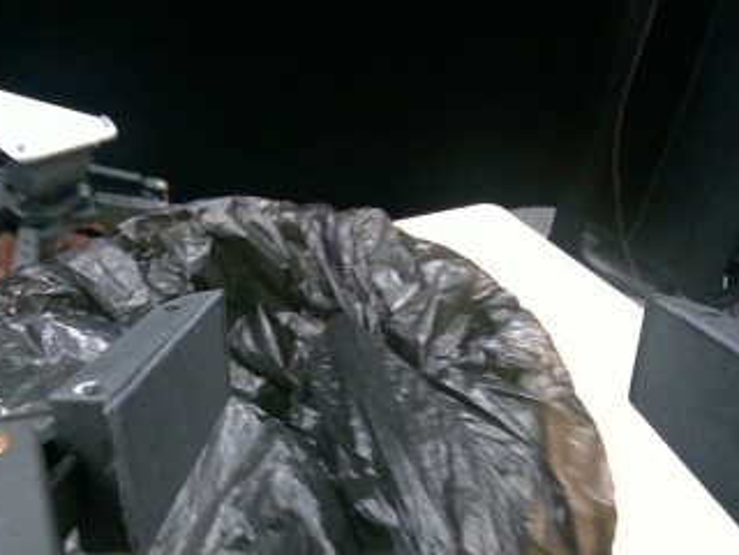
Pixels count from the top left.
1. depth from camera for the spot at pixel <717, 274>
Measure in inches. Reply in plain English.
Along the camera's viewing axis, the spot at pixel <717, 274> is 59.5 inches out.
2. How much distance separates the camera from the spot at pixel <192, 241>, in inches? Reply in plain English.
The estimated depth of the spot at pixel <192, 241> from the camera is 10.4 inches.
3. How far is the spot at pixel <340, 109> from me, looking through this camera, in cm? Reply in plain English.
The spot at pixel <340, 109> lies at roughly 122.0 centimetres from the camera.
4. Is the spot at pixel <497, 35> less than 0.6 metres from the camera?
no
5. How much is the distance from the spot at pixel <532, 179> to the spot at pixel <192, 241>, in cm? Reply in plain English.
The spot at pixel <532, 179> and the spot at pixel <192, 241> sit about 153.0 centimetres from each other.
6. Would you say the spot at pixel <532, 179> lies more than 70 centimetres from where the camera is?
yes
